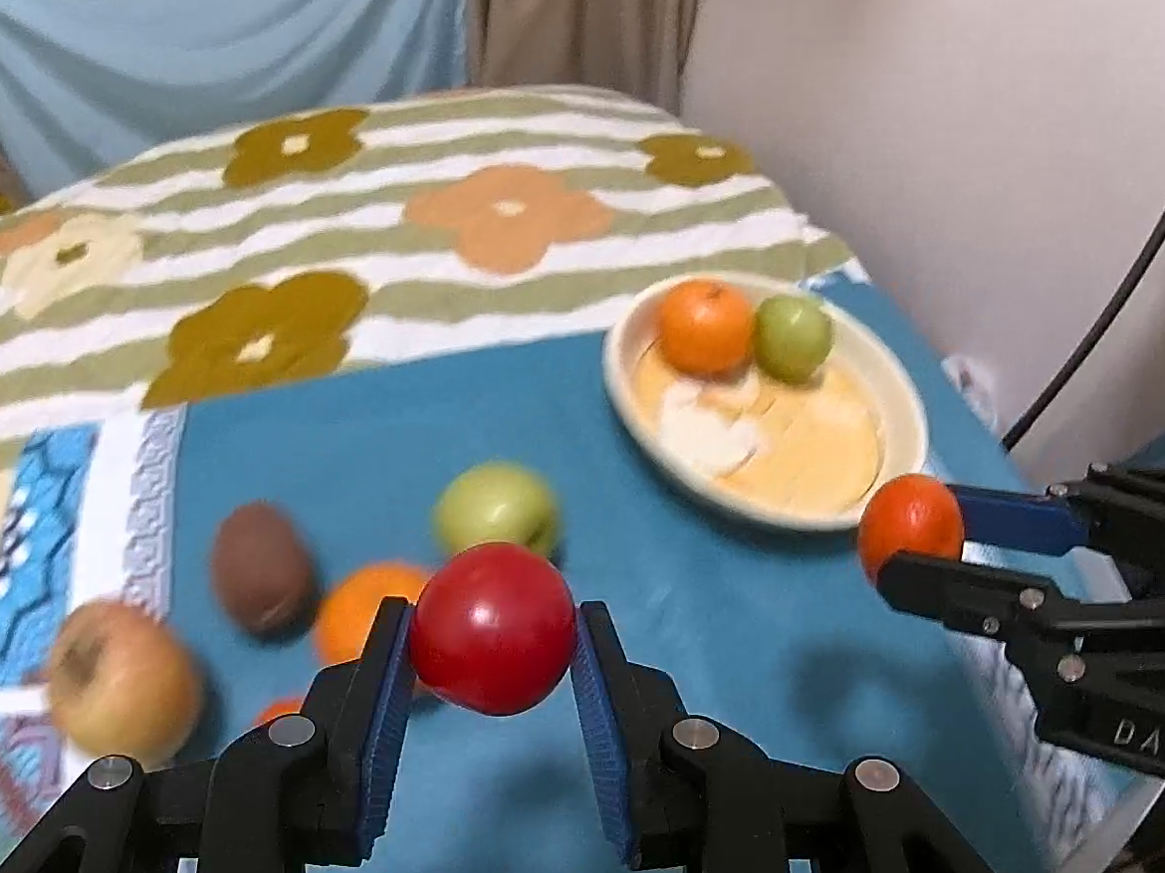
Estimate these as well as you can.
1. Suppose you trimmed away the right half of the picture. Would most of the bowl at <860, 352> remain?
No
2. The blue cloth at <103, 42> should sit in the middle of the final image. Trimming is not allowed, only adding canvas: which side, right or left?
Left
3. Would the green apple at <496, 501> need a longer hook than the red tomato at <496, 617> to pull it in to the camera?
Yes
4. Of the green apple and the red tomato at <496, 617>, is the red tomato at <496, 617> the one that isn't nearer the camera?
No
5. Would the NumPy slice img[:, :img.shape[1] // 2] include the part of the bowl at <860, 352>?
No
